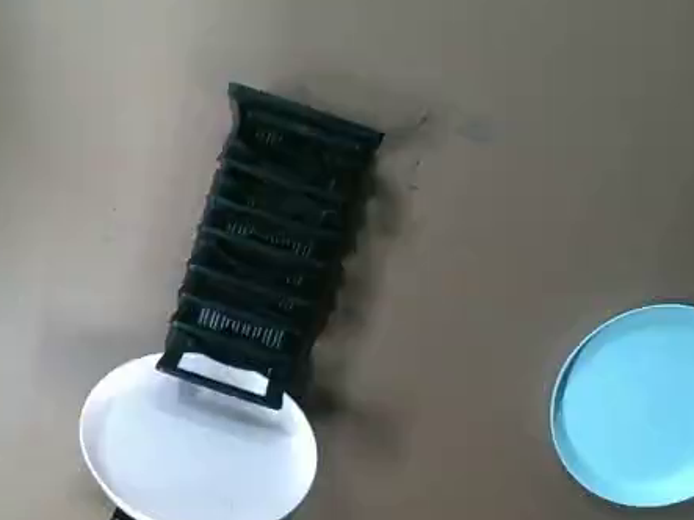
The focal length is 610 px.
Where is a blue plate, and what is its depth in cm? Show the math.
Position in the image: (658, 397)
Opposite edges: (658, 306), (658, 505)
Size in pixels = 505 - 306 = 199 px
Actual size ≈ 18.4 cm
Depth = focal length * actual size / size in pixels = 610 * 18.4 / 199 = 56.4 cm
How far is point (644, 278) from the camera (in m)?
0.53
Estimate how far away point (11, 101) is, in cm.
51.9
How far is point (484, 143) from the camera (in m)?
0.51
